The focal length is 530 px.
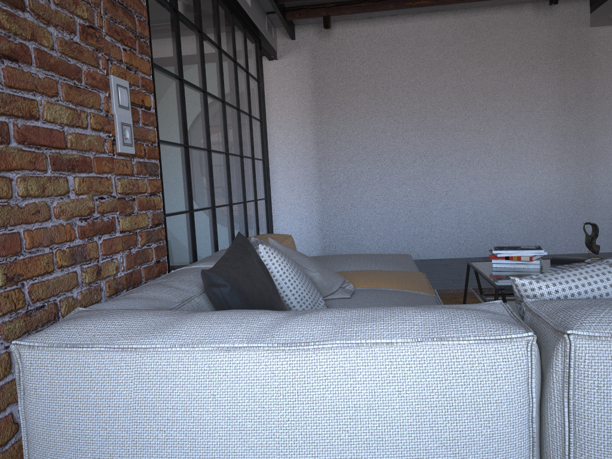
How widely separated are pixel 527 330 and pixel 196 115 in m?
2.68

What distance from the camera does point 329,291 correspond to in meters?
2.31

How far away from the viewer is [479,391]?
94cm

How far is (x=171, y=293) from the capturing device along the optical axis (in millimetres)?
1517

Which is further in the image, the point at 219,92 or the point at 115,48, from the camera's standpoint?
the point at 219,92

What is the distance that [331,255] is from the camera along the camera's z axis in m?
3.87

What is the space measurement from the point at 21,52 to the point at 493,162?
5357mm

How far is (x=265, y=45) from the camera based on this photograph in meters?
5.41

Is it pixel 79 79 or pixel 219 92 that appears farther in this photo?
pixel 219 92

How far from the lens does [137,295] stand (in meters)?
1.47

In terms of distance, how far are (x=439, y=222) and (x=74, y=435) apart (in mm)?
5384

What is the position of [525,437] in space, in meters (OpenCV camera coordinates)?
(0.40, 0.37, 0.96)

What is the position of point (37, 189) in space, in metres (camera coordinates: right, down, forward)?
(-0.69, -0.11, 1.36)

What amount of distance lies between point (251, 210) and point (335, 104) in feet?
6.91

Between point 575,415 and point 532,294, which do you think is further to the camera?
point 532,294

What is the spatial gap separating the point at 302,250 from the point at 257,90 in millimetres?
2025

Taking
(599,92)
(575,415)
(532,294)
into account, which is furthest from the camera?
(599,92)

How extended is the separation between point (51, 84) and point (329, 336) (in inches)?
41.0

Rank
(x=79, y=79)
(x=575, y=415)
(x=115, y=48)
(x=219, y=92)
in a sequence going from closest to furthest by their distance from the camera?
(x=575, y=415), (x=79, y=79), (x=115, y=48), (x=219, y=92)

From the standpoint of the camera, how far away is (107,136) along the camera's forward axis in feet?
5.72

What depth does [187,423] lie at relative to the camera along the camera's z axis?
1004mm

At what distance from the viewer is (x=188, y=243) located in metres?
3.01

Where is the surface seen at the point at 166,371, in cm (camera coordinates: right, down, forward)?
(-27, 27, 103)
